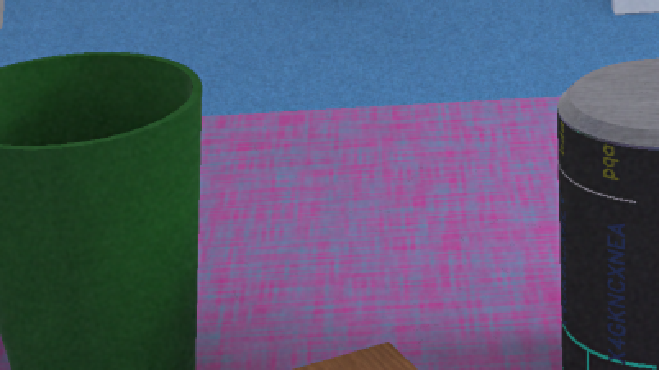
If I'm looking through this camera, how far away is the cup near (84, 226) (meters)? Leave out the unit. 0.592
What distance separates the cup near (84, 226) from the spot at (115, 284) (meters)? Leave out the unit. 0.025
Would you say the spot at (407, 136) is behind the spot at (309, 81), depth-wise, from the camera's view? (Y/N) N
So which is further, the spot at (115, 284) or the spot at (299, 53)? spot at (299, 53)
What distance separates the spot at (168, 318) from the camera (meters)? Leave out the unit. 0.625
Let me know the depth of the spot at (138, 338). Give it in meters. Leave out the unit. 0.620
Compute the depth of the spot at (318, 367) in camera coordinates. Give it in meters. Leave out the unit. 0.581
